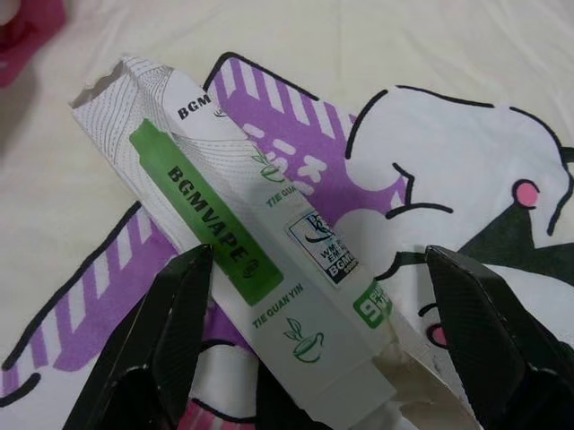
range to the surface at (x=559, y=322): 0.109 meters
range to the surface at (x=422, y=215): 0.118 meters
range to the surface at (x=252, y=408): 0.101 meters
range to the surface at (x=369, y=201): 0.121 meters
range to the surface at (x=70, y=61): 0.130 meters
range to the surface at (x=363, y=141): 0.126 meters
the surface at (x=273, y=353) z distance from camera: 0.098 meters
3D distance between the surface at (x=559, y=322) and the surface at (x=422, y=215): 0.051 meters
